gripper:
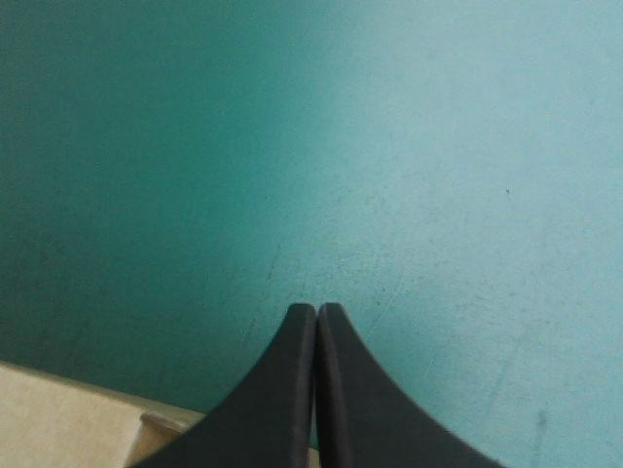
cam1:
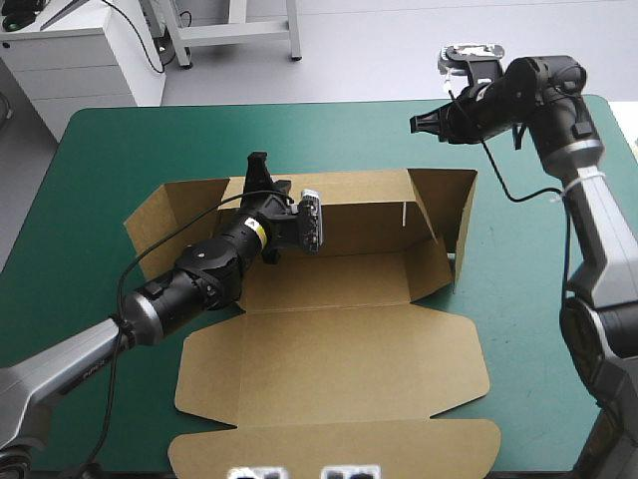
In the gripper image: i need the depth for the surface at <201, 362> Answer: Roughly 0.352 m from the viewpoint.
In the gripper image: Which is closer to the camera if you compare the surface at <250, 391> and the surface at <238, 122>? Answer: It's the surface at <250, 391>.
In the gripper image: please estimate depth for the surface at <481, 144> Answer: 0.362 m from the camera.
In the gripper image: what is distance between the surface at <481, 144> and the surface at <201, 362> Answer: ~0.262 m
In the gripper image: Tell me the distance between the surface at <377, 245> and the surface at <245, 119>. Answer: That's roughly 0.153 m.
